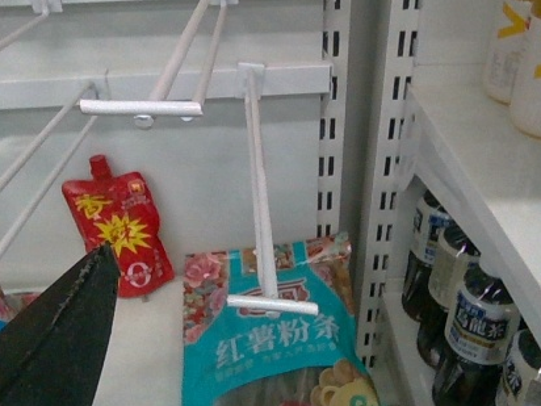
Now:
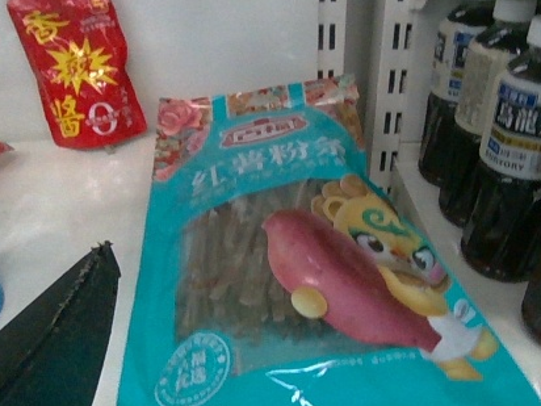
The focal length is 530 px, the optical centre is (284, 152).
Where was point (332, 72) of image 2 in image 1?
[329, 227]
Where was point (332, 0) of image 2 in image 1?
[329, 175]
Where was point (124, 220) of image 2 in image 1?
[163, 379]
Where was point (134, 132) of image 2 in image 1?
[164, 280]
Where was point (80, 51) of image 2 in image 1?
[121, 222]
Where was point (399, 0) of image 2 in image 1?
[385, 175]
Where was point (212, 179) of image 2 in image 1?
[232, 352]
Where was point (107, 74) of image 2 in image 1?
[142, 239]
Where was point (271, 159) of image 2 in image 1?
[279, 338]
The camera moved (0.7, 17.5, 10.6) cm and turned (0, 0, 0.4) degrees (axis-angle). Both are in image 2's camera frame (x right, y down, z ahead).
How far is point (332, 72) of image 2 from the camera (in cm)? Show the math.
Match in image 1: (329, 227)
Lens distortion: small
Corrected for the turn = (329, 227) rotated by (0, 0, -0.4) degrees = (330, 227)
Disparity in y = 227 − 72 = 155 px
Pixels from centre = 227 − 152 = 75 px
Depth = (focal length × move down − pixels from centre × move ahead) / disparity = (530 × 17.5 − 75 × 10.6) / 155 = (9275 − 795) / 155 = 8480 / 155 = 54.7 cm
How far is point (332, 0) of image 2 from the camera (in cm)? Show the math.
Match in image 1: (329, 175)
Lens distortion: small
Corrected for the turn = (329, 175) rotated by (0, 0, -0.4) degrees = (329, 175)
Disparity in y = 175 − 0 = 175 px
Pixels from centre = 175 − 152 = 23 px
Depth = (focal length × move down − pixels from centre × move ahead) / disparity = (530 × 17.5 − 23 × 10.6) / 175 = (9275 − 243.8) / 175 = 9031.2 / 175 = 51.6 cm
